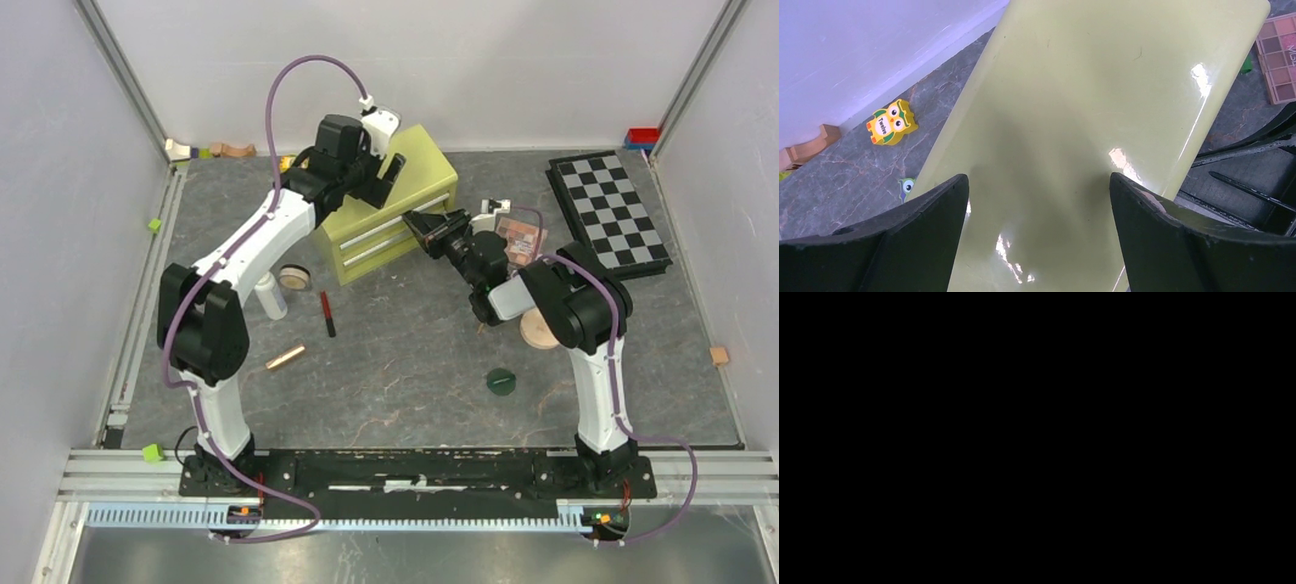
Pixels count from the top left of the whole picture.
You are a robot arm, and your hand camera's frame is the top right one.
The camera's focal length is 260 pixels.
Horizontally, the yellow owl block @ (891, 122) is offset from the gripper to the left.
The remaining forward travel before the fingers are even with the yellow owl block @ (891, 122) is 0.195 metres.
